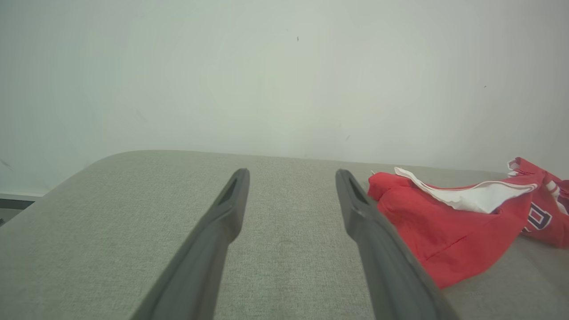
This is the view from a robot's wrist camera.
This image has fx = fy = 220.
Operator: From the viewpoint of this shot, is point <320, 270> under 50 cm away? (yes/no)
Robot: Yes
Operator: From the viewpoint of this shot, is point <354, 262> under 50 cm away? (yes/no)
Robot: Yes
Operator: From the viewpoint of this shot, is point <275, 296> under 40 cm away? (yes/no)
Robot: Yes
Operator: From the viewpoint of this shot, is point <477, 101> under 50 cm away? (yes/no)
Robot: No
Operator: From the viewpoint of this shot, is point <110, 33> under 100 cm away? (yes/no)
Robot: Yes
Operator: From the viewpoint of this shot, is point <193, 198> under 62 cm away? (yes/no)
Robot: Yes
